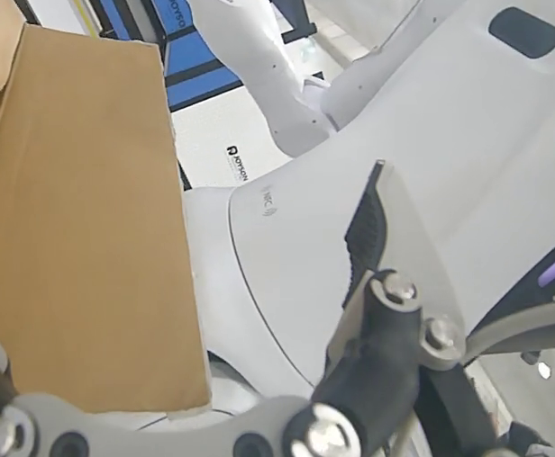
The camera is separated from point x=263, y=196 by 16 in.
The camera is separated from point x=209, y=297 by 15 in.
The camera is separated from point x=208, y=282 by 15 in.
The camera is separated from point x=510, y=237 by 12 in.
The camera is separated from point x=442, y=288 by 4 in.
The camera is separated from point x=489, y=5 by 14 in.
